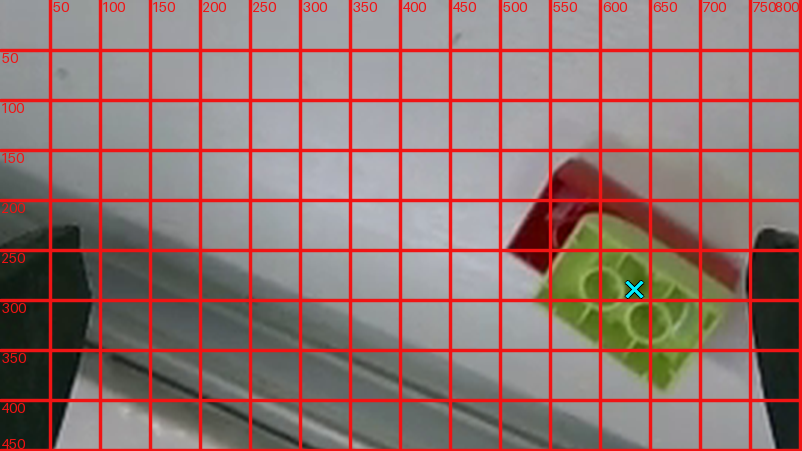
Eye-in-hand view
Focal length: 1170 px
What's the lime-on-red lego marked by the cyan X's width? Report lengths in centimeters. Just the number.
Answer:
4.9
